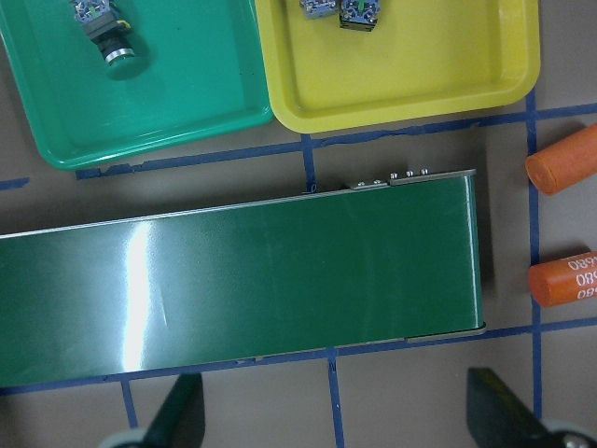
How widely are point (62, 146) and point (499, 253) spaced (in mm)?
483

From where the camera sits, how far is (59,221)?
47.4cm

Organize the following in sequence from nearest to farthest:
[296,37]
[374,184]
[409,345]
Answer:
[374,184], [296,37], [409,345]

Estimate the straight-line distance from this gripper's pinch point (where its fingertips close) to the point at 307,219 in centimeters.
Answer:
25.1

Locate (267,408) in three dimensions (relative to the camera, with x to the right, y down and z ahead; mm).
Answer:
(-40, 221, 521)

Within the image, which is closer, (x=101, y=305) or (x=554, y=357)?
(x=101, y=305)

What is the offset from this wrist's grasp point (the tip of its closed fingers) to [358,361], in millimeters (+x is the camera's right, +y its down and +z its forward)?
(57, 104, 349)

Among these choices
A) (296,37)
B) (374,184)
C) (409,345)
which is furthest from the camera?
(409,345)

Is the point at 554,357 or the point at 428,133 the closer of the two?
the point at 428,133

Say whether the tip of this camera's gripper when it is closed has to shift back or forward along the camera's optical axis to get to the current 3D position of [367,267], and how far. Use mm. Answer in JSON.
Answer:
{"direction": "forward", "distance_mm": 253}

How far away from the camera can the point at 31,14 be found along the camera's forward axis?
0.431m

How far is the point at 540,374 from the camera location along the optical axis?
515 mm

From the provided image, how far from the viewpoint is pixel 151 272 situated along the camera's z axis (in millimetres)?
415

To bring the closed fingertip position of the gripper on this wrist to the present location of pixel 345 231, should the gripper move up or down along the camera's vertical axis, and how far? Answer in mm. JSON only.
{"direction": "up", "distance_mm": 51}

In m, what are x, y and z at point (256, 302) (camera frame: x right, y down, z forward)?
(-0.043, 0.076, 0.420)

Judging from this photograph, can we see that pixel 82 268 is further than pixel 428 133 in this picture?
No

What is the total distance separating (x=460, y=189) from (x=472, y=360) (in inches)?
9.00

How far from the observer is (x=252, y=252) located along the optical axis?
0.411 meters

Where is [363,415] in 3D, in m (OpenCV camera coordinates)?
(0.076, 0.231, 0.524)

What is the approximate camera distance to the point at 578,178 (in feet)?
1.421

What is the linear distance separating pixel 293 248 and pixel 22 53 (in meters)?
0.327

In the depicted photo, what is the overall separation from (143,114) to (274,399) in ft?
1.167

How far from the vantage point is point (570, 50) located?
1.443ft

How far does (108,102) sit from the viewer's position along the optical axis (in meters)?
0.448

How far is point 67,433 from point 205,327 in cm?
26.8

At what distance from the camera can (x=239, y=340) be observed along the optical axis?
42.7 centimetres

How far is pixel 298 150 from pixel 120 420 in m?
0.387
